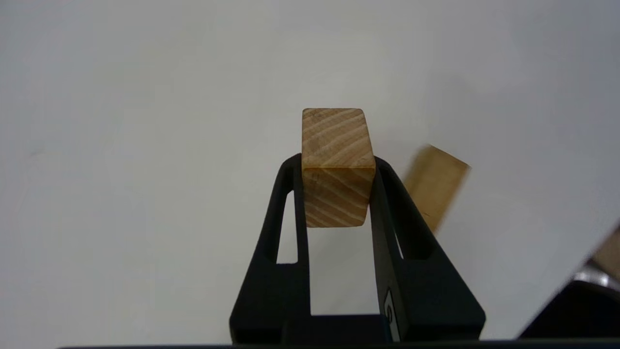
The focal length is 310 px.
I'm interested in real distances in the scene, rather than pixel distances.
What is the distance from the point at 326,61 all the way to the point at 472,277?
227 mm

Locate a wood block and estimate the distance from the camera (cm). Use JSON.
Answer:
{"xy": [338, 164], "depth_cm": 10.5}

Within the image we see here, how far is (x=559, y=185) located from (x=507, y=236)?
0.212ft

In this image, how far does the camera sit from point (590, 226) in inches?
10.59

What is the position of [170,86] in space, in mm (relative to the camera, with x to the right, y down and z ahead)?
(-129, -82, 277)

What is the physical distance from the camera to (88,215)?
0.272 metres

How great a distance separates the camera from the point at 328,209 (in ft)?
0.386

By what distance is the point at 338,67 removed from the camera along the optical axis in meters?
0.276

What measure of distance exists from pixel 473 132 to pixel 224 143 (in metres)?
0.219

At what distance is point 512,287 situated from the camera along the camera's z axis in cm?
26.6

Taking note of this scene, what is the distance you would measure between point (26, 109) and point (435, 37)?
37.2 centimetres

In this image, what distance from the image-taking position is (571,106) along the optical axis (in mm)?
274

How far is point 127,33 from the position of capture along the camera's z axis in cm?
27.9

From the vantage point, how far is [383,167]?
0.111 m

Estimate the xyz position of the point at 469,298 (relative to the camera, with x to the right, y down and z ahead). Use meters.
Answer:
(0.033, 0.025, 0.066)
